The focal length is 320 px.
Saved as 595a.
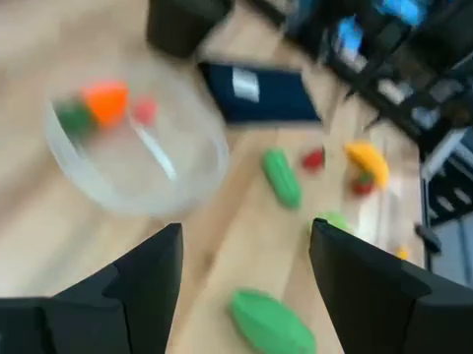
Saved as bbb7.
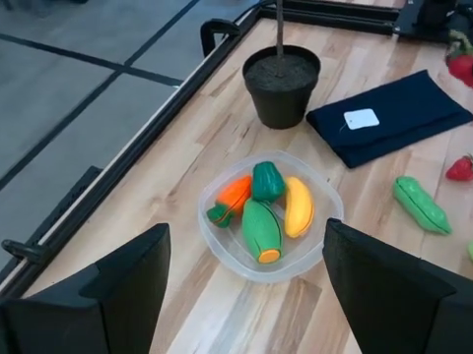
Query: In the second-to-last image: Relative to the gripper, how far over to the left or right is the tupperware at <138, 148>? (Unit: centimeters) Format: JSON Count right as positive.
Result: {"right_cm": -9.9}
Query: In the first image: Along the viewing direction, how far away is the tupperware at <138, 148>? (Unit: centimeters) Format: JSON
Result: {"result_cm": 36.7}
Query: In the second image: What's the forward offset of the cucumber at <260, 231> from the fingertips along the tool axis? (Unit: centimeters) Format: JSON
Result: {"result_cm": 25.5}
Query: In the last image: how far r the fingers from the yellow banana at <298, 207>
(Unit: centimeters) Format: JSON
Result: {"result_cm": 33.0}
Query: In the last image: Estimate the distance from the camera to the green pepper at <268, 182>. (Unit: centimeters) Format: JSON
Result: {"result_cm": 43.0}
